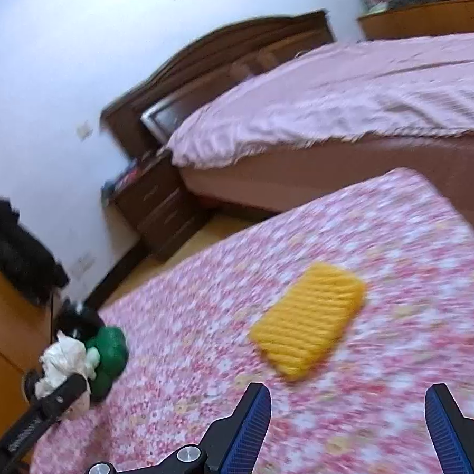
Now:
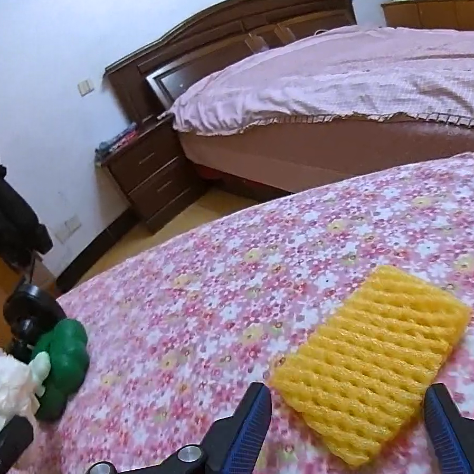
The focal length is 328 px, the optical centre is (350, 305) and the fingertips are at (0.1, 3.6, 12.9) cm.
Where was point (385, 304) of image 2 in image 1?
[315, 284]
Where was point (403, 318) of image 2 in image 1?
[325, 290]
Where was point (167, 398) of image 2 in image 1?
[188, 361]
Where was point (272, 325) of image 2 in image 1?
[253, 307]
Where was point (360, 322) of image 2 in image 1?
[299, 296]
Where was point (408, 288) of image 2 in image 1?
[330, 273]
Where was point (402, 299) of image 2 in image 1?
[325, 279]
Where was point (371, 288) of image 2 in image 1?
[308, 276]
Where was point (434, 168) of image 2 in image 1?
[368, 185]
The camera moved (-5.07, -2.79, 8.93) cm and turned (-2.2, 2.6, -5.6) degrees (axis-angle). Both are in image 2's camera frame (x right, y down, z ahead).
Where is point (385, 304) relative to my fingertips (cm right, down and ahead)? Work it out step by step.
In image 1: (315, 284)
Lens distortion: small
Corrected for the turn = (315, 284) rotated by (2.2, -2.6, 5.6) degrees = (303, 267)
Parallax in x = 303 - 385 = -82 px
Pixels from centre = 303 - 350 = -47 px
Depth = (focal length · move right - pixels from centre · move ahead) / parallax = (328 · (-5.07) - (-47) · 8.93) / (-82) = (-1662.96 - (-419.71)) / (-82) = -1243.25 / (-82) = 15.2 cm
Right of the camera = (x - centre x) · depth / focal length = (385 - 350) · 15.2 / 328 = 1.6 cm
Down from the camera = (y - centre y) · depth / focal length = (304 - 305) · 15.2 / 328 = 0.0 cm
Offset = (right, down, depth) - fingertips = (1.6, 0.0, 15.2) - (0.1, 3.6, 12.9) = (1.5, -3.6, 2.3) cm
Would closing now pinch that exact spot? no
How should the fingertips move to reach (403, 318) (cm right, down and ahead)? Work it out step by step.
In image 1: (325, 290)
Lens distortion: small
Corrected for the turn = (325, 290) rotated by (2.2, -2.6, 5.6) degrees = (312, 274)
Parallax in x = 312 - 403 = -91 px
Pixels from centre = 312 - 350 = -38 px
Depth = (focal length · move right - pixels from centre · move ahead) / parallax = (328 · (-5.07) - (-38) · 8.93) / (-91) = (-1662.96 - (-339.34)) / (-91) = -1323.62 / (-91) = 14.5 cm
Right of the camera = (x - centre x) · depth / focal length = (403 - 350) · 14.5 / 328 = 2.3 cm
Down from the camera = (y - centre y) · depth / focal length = (318 - 305) · 14.5 / 328 = 0.6 cm
Offset = (right, down, depth) - fingertips = (2.3, 0.6, 14.5) - (0.1, 3.6, 12.9) = (2.2, -3.0, 1.6) cm
Would closing now pinch that exact spot? no
